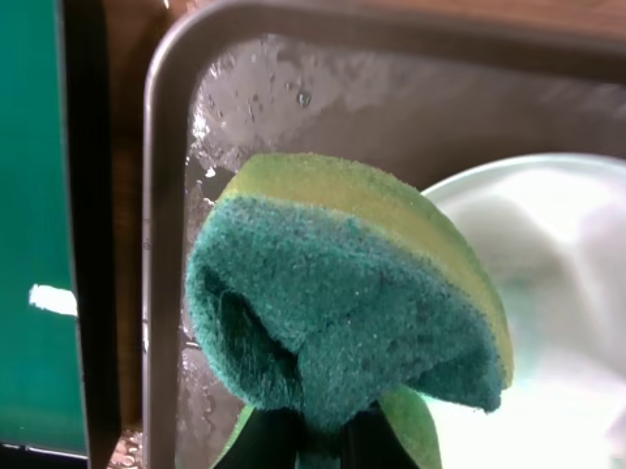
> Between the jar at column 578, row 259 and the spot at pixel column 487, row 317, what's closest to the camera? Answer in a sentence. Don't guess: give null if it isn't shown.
null
